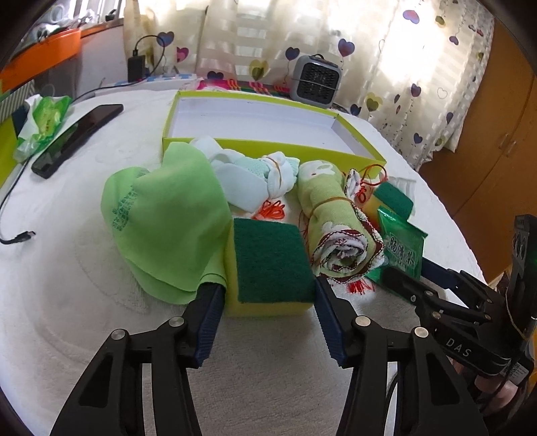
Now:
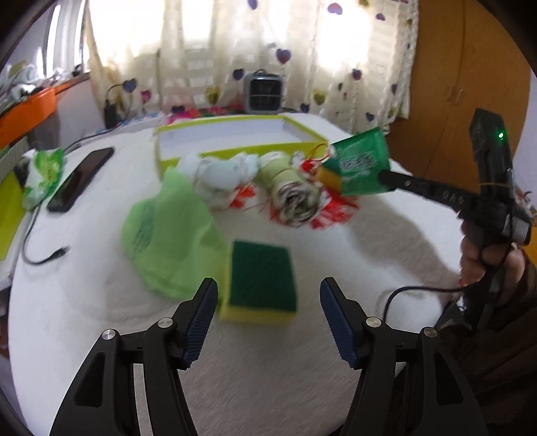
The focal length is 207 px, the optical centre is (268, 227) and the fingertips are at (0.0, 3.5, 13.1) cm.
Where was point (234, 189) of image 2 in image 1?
[258, 206]
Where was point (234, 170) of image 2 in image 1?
[262, 181]
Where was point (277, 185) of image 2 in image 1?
[322, 222]
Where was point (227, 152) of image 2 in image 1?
[258, 146]
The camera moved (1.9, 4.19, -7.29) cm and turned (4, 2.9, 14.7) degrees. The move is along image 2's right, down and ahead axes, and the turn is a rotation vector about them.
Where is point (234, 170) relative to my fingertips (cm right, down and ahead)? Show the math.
In image 1: (262, 181)
Lens distortion: small
Without the rotation = (262, 181) rotated by (-4, -2.9, -14.7) degrees = (242, 200)
Parallax in y = 200 − 170 = 30 px
Pixels from centre = 200 − 227 = -27 px
Depth = (focal length × move down − pixels from centre × move ahead) ÷ parallax = (207 × 4.19 − (-27) × (-7.29)) ÷ 30 = (867.33 − 196.83) ÷ 30 = 670.5 ÷ 30 = 22.4 cm
Right of the camera ≈ -3.8 cm
Down from the camera ≈ -6.4 cm
From the fingertips = (right, down, depth) − fingertips = (-3.8, -6.4, 22.4) − (0.0, 3.5, 13.1) = (-3.8, -9.9, 9.3) cm
Is that point where the fingertips would close? no
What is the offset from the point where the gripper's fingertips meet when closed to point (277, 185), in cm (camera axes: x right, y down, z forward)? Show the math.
In image 1: (322, 222)
Lens distortion: small
Without the rotation = (322, 222) rotated by (-4, -2.9, -14.7) degrees = (310, 224)
Parallax in y = 224 − 185 = 39 px
Pixels from centre = 224 − 227 = -3 px
Depth = (focal length × move down − pixels from centre × move ahead) ÷ parallax = (207 × 4.19 − (-3) × (-7.29)) ÷ 39 = (867.33 − 21.87) ÷ 39 = 845.46 ÷ 39 = 21.7 cm
Right of the camera = (x − centre x) × depth ÷ focal length = (277 − 268) × 21.7 ÷ 207 = 0.9 cm
Down from the camera = (y − centre y) × depth ÷ focal length = (185 − 227) × 21.7 ÷ 207 = -4.4 cm
From the fingertips = (right, down, depth) − fingertips = (0.9, -4.4, 21.7) − (0.0, 3.5, 13.1) = (0.9, -7.9, 8.6) cm
Is that point where the fingertips would close? no
